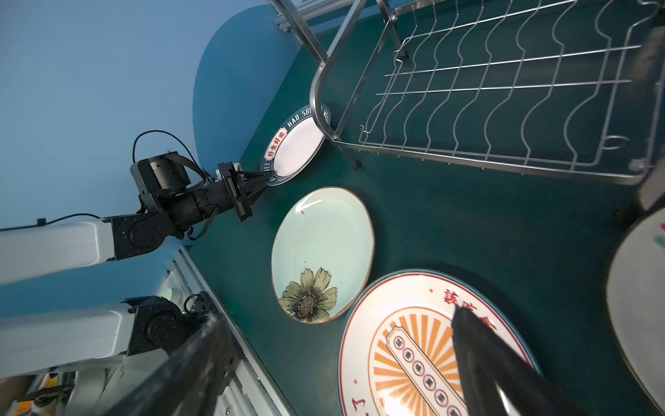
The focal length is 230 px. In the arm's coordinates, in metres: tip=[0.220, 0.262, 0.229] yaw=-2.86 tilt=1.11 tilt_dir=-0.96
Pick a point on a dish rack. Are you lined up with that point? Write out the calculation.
Dish rack: at (513, 85)
Going straight down, the gripper lands at: (445, 341)
Offset right in the picture: about 0.149 m
Offset up in the picture: about 0.268 m
Picture right, in the arm's axes = (cos(yaw), sin(yaw)) = (cos(-2.86), sin(-2.86)) = (-0.961, -0.278)
Picture up, in the arm's axes = (-sin(yaw), cos(yaw)) = (0.278, -0.961)
Move = offset right * picture right + offset up * picture up = 0.149 * (-0.961, -0.278) + 0.268 * (0.278, -0.961) = (-0.069, -0.299) m
Target = tip + move = (0.220, 0.262) + (-0.069, -0.299) = (0.151, -0.037) m
Length of the move = sqrt((-0.069)^2 + (-0.299)^2) = 0.307 m
Lined up (within 0.02 m)? 0.307 >= 0.02, so no
